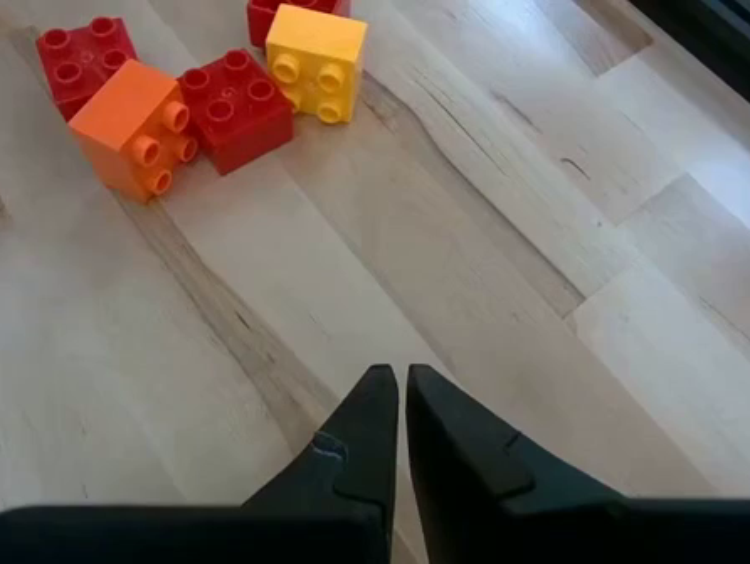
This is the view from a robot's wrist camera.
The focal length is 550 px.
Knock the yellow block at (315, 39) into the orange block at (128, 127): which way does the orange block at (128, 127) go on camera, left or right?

left

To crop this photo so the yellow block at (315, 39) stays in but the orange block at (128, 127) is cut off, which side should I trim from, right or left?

left

